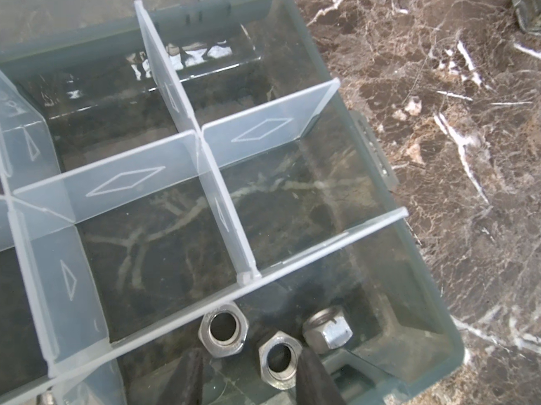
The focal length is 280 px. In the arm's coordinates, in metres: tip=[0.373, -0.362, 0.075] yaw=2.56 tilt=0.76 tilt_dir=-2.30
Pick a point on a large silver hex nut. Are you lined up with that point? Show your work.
Large silver hex nut: at (225, 324)
Where the gripper would land if lowered vertically: (233, 345)
Gap right in the image ≈ -0.003 m
Gap up in the image ≈ 0.009 m
Image right, in the arm's axes = (cos(yaw), sin(yaw)) = (cos(2.56), sin(2.56)) = (-0.836, 0.549)
Image up, in the arm's axes = (-sin(yaw), cos(yaw)) = (-0.549, -0.836)
Move = gap right × image right + gap up × image up = -0.003 × (-0.836, 0.549) + 0.009 × (-0.549, -0.836) = (-0.002, -0.009) m
New position = tip + move = (0.373, -0.362) + (-0.002, -0.009) = (0.371, -0.371) m
Distance to move = √((-0.002)² + (-0.009)²) = 0.009 m
Lined up (within 0.02 m)? 0.009 < 0.02, so yes
